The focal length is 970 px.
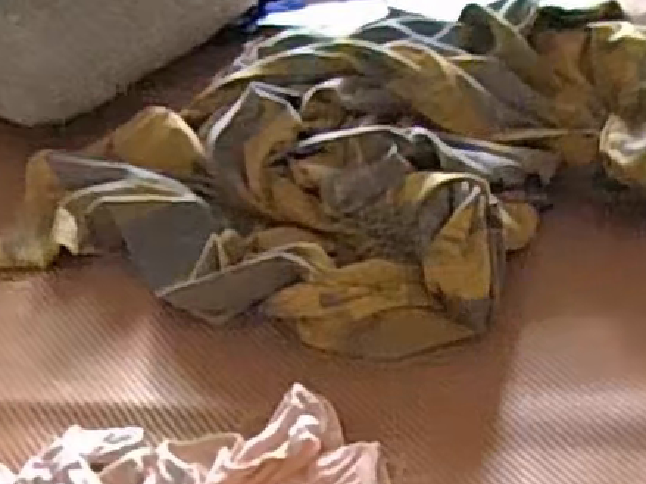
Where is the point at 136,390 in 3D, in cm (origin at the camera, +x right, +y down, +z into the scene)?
(-15.6, 12.5, 81.7)

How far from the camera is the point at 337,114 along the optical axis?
3.185ft

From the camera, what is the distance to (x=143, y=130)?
41.16 inches

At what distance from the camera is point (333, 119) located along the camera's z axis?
3.183 feet

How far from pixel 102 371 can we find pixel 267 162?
24.9cm

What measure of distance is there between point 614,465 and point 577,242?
0.255 metres

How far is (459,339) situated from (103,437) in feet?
0.993

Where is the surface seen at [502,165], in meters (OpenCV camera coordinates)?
(0.167, -0.070, 0.907)

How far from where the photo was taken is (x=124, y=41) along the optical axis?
1171 millimetres

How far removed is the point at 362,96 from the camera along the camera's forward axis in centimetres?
97.6

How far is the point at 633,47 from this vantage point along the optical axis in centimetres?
100.3

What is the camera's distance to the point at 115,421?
0.793 metres

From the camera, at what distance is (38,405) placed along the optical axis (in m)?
0.807

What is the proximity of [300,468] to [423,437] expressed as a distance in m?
0.109

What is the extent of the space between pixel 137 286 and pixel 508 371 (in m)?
0.349

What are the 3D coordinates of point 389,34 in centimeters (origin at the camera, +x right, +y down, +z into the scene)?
(7.4, -22.4, 109.1)

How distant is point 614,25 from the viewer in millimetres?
1037
